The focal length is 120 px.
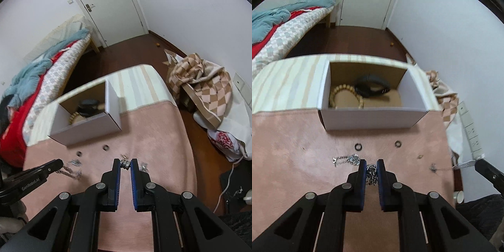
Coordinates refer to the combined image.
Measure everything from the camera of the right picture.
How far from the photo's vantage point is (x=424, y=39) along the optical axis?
0.960 m

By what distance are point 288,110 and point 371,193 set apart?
0.772ft

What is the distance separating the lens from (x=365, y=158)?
0.671 ft

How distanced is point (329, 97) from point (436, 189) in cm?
30.6

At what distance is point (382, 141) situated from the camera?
0.228 m

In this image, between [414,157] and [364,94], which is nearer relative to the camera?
[414,157]

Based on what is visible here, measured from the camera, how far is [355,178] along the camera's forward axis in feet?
0.297

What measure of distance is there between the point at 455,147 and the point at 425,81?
47.2 cm

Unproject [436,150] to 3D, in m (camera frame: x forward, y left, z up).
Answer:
(0.254, -0.140, -0.057)

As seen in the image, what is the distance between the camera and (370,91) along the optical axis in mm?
256

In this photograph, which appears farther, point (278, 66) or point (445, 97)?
point (445, 97)

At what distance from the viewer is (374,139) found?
0.226 meters

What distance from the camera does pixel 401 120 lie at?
22.1 centimetres

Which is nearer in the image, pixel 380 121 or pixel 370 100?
pixel 380 121

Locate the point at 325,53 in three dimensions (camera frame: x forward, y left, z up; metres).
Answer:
(1.001, 0.534, 0.782)

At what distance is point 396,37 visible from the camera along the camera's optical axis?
1495mm

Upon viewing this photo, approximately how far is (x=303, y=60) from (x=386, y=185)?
400 mm
